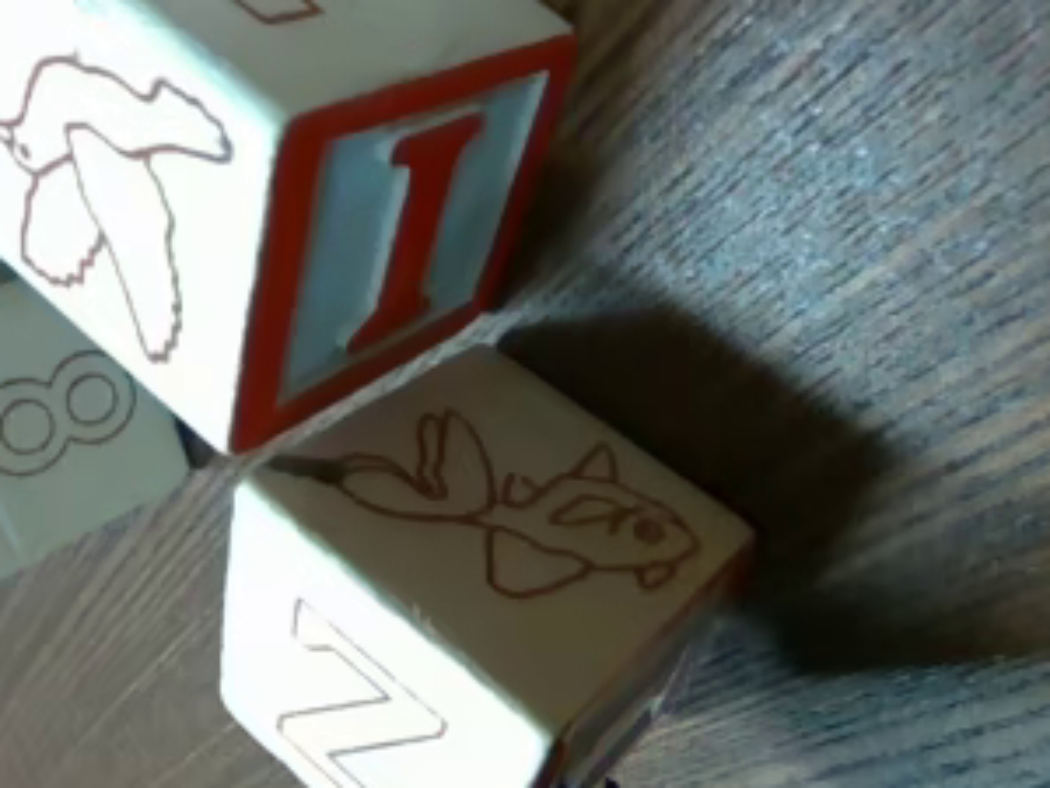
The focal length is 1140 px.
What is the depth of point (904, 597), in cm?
9.0
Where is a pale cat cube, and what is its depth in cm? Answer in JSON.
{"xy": [481, 558], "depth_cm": 8.3}
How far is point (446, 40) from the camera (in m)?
0.075
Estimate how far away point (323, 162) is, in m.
0.069
